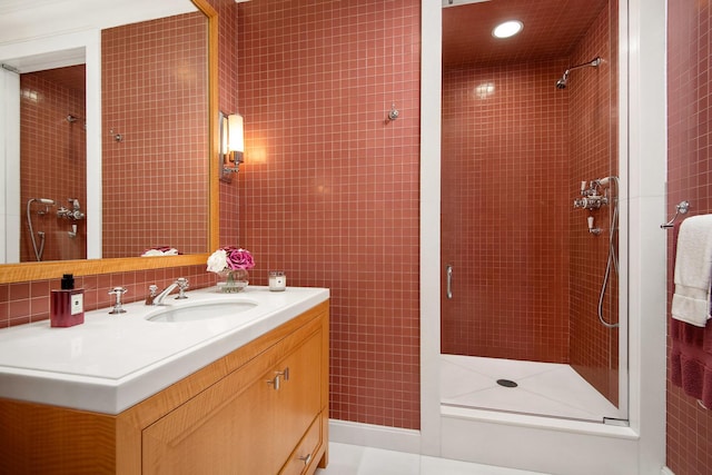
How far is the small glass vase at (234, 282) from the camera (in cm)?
148.1
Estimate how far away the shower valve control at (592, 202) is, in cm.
192.4
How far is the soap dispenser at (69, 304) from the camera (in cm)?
85.2
